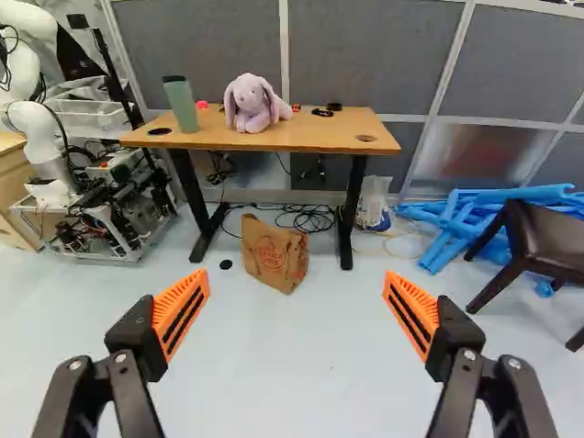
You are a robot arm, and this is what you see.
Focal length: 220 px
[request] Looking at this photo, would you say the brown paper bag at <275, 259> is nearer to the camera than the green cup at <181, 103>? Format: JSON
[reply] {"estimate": false}
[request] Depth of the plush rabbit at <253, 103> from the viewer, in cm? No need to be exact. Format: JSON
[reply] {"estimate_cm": 83}
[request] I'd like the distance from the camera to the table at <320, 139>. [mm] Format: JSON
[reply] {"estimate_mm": 852}
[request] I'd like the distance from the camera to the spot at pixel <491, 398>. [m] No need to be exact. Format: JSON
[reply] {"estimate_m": 0.10}
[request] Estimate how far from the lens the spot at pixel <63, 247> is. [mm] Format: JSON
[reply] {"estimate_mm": 1248}
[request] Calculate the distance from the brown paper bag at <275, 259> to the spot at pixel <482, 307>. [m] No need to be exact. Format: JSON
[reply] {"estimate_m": 1.06}
